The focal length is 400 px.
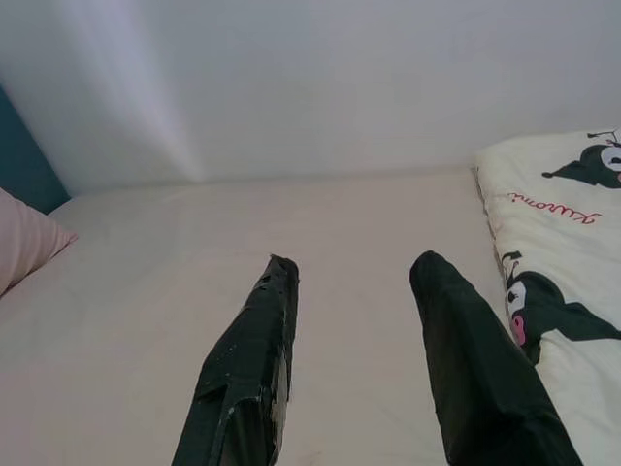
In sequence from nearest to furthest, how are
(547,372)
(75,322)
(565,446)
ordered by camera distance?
(565,446) < (547,372) < (75,322)

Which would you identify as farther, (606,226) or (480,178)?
(480,178)

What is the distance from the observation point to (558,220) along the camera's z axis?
66.2 cm

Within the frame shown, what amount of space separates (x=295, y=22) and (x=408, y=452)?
0.83 metres

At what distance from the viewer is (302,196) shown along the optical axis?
3.184 feet

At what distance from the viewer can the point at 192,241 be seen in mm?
895

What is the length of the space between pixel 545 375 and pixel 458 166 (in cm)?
62.1

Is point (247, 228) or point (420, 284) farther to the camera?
point (247, 228)

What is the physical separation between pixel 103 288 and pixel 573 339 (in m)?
0.85

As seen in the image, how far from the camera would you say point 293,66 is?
910 mm

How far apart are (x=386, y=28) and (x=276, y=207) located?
46.1 centimetres

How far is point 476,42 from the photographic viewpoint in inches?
32.80

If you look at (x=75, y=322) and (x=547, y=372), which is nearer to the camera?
(x=547, y=372)

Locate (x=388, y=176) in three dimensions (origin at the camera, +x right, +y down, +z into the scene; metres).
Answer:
(0.187, -0.140, 0.987)

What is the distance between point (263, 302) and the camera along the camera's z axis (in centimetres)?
8.0

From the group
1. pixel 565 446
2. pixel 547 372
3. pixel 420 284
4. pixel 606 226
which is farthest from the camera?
pixel 606 226

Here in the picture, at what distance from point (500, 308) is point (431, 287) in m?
0.58

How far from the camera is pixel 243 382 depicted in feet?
0.21

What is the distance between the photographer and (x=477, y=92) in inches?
34.70

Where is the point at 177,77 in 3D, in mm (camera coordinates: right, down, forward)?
(-336, -383, 974)

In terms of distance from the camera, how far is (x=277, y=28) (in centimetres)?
87.1

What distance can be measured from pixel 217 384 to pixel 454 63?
0.94 metres

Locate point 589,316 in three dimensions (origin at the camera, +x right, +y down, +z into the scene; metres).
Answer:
(0.354, 0.108, 0.504)
